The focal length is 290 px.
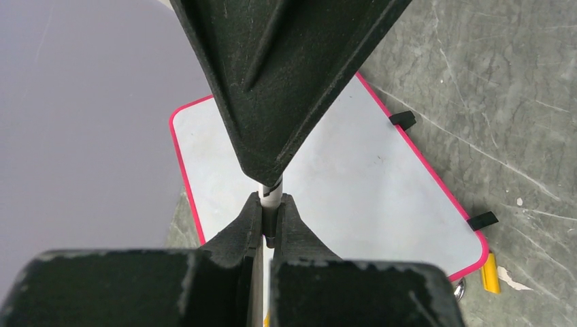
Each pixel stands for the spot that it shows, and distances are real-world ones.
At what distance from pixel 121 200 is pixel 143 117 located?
0.164m

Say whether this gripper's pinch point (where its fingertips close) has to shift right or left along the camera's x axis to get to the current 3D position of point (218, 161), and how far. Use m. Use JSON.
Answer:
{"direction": "left", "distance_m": 0.083}

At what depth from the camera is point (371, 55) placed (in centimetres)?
44.9

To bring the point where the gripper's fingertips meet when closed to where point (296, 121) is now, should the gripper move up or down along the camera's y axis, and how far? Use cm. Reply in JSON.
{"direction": "up", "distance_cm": 3.1}

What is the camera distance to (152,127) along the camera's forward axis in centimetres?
56.9

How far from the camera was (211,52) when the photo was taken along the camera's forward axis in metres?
0.084

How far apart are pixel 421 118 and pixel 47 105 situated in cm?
53.6

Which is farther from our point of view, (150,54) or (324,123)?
(150,54)

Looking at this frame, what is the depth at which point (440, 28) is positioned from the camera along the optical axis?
1.303ft

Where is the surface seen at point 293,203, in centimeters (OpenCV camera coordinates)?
(0.3, 1.6, 12.7)

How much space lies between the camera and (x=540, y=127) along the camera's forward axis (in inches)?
12.53

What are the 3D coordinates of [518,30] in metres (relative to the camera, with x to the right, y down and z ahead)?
(0.275, -0.159, 0.345)

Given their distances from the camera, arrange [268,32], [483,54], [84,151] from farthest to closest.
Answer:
1. [84,151]
2. [483,54]
3. [268,32]

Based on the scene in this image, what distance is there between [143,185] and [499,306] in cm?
59.5

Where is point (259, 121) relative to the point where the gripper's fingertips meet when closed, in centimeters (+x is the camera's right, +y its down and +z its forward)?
(-0.3, -3.2, -5.5)

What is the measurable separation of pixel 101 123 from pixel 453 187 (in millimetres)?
545

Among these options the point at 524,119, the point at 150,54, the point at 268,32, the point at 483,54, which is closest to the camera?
the point at 268,32

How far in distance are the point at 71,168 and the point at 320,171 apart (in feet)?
1.348

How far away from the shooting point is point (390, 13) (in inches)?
2.50

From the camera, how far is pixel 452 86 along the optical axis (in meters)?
0.376

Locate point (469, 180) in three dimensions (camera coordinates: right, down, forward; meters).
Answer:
(0.217, 0.018, 0.348)

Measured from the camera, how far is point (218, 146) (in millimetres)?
389

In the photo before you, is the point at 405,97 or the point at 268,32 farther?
the point at 405,97

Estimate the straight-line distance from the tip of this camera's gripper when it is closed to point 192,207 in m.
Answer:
0.231

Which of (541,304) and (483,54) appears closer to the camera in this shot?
(541,304)

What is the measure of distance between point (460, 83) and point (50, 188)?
0.620 m

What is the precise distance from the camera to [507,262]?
1.030 feet
